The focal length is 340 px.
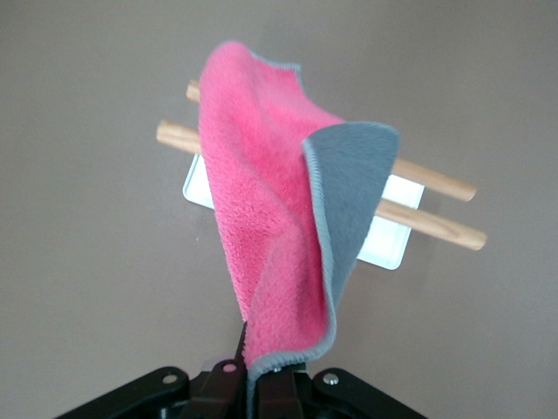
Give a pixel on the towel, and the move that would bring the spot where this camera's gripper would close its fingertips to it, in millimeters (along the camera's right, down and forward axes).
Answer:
(279, 227), offset (9, -56, -14)

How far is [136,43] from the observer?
0.346 m

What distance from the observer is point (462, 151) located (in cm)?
37.3

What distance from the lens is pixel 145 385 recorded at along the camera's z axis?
0.345 feet

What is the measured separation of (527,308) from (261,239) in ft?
1.211

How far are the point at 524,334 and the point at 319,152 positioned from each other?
36.0cm

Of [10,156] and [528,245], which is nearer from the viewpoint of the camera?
[10,156]

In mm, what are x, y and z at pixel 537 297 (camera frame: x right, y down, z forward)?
(284, 93, 372)

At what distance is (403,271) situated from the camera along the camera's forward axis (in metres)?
0.360

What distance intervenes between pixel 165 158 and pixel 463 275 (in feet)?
1.117

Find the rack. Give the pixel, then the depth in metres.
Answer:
(388, 244), 0.357 metres

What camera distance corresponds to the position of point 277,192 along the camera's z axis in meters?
0.161

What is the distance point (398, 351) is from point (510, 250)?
0.168 metres

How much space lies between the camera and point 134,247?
336mm

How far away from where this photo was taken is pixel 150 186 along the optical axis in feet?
1.117

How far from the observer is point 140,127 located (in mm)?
343

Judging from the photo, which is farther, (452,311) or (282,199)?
(452,311)

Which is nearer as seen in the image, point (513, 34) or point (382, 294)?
point (382, 294)

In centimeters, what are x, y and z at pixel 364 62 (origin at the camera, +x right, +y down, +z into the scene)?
(9.0, -16.5, 36.7)
